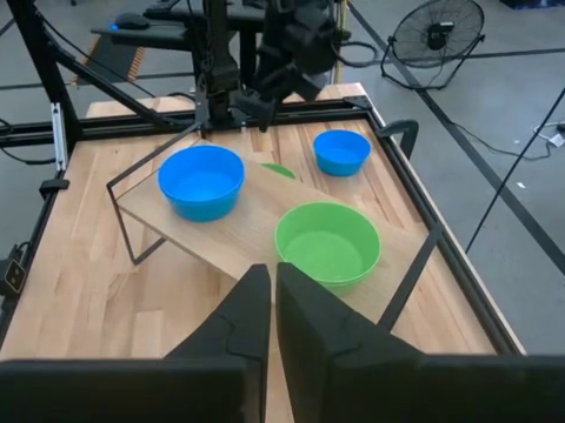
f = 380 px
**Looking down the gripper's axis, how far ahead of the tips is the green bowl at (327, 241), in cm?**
About 33.7 centimeters along the axis.

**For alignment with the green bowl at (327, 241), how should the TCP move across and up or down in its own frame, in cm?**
Go 10.1 centimeters right and 14.3 centimeters down.

